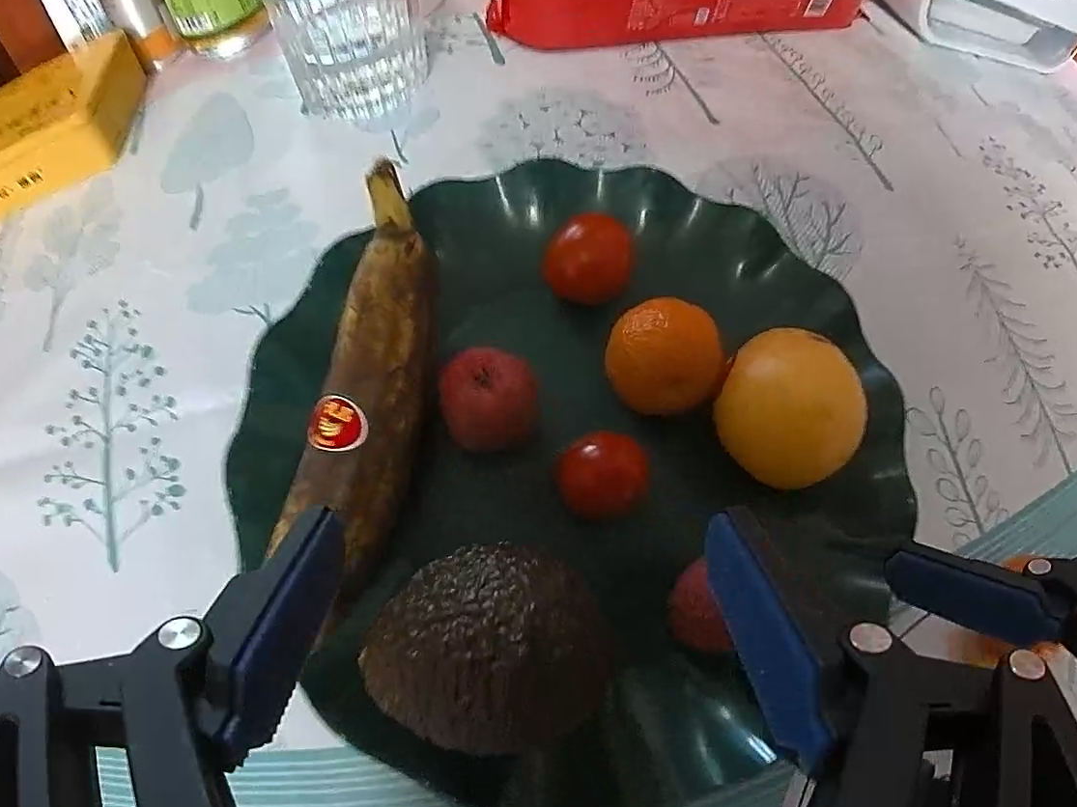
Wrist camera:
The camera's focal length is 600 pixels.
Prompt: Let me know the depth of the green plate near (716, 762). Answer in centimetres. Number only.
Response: 14.3

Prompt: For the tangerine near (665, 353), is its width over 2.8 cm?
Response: yes

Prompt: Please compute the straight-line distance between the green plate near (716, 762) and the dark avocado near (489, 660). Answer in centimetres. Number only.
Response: 8.6

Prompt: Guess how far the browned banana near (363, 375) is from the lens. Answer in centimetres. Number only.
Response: 18.4

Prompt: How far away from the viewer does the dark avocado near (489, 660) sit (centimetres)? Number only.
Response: 12.5

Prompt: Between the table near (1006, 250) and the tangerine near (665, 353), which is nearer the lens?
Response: tangerine

